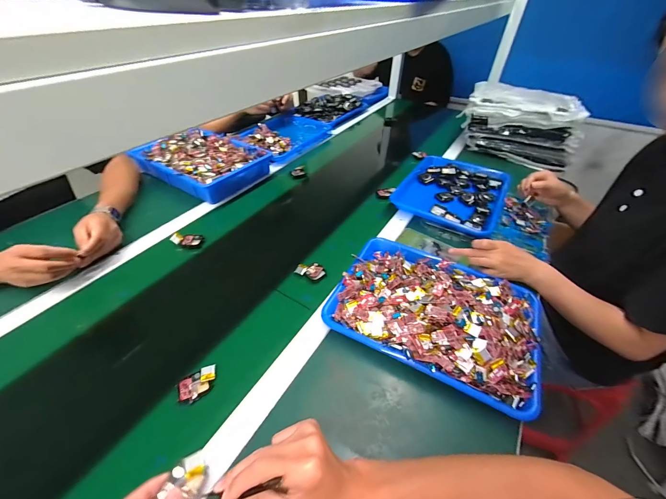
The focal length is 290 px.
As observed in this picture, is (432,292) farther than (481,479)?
Yes

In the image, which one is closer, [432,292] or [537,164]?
[432,292]

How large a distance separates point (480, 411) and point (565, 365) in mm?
423

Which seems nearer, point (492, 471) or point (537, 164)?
point (492, 471)

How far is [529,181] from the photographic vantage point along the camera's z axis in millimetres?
705

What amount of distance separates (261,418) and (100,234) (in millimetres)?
468

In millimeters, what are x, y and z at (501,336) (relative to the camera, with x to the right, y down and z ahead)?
(251, 130, 433)

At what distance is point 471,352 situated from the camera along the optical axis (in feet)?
1.348

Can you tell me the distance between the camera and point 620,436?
91.5 cm

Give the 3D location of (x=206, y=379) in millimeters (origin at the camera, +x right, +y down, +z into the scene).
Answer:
(-181, 187, 416)

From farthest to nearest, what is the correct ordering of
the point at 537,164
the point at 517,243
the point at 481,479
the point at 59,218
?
the point at 537,164, the point at 59,218, the point at 517,243, the point at 481,479

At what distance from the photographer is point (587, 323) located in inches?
21.69

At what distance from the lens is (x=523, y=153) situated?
0.960 meters

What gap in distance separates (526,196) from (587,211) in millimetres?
170

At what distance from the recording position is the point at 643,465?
0.891 m

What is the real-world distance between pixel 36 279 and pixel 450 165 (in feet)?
3.193

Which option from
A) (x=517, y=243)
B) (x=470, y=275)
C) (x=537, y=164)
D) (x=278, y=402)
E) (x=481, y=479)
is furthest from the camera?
(x=537, y=164)

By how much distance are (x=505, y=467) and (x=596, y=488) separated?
0.082m

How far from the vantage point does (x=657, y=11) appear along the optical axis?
0.567m

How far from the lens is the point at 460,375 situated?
40.9 cm

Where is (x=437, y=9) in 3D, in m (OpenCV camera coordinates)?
(0.171, -0.391, 0.475)

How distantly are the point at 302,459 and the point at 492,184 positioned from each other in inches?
31.94

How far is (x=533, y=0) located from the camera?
1030mm
